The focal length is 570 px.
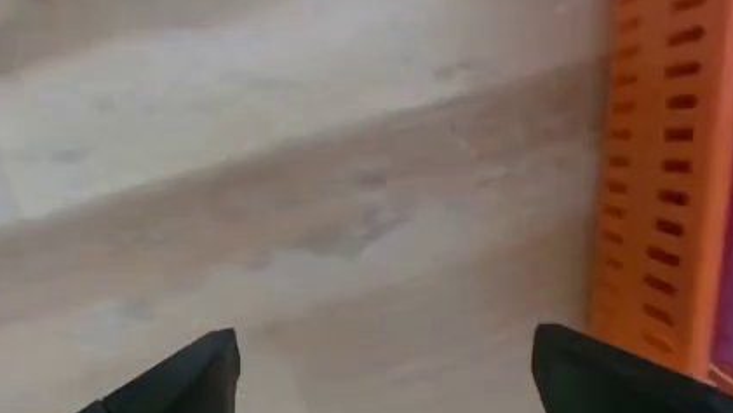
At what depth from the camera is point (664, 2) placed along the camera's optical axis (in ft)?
0.482

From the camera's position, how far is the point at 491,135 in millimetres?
174

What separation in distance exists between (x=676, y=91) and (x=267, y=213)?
11.1cm

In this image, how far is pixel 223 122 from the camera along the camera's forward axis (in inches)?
6.29

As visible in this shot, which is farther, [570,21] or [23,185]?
[570,21]

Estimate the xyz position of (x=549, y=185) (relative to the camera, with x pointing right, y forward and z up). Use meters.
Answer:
(0.056, 0.179, 0.006)

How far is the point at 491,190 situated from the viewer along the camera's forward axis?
6.94 inches

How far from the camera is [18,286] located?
0.512 feet

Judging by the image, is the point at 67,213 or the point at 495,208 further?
the point at 495,208

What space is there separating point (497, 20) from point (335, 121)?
2.17 inches

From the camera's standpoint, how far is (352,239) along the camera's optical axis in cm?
17.1

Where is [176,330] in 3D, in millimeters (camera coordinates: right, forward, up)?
(-58, 166, -37)

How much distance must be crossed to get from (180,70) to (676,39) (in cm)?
12.8

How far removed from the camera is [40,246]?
156 millimetres

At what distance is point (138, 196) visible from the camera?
6.24 inches

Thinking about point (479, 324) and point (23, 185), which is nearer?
point (23, 185)

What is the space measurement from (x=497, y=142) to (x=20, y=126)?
5.36 inches

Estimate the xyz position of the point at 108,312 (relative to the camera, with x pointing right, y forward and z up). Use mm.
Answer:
(-77, 162, -32)

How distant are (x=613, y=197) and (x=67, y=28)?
0.162 m

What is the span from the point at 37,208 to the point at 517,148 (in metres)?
0.141

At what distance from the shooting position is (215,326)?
0.168 meters
